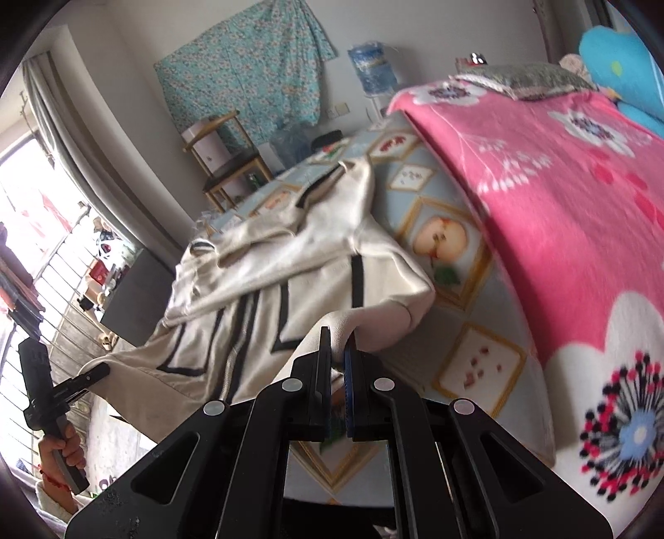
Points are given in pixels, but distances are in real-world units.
Pixel x=239, y=100 is how far from pixel x=191, y=101? Approximately 0.41 m.
Identify the one closer to the camera: pixel x=245, y=176 or pixel x=166, y=365. Pixel x=166, y=365.
how far is pixel x=245, y=176 from pixel x=186, y=264 in real life Approximately 1.57 m.
How far away from the viewer does pixel x=239, y=100 sit? Approximately 1.51 m.
quick q: pixel x=267, y=347 under 0.4 m from the cam? Return a boolean. True
Tell me the distance from the viewpoint to pixel x=279, y=174. Approximately 1.94 m.
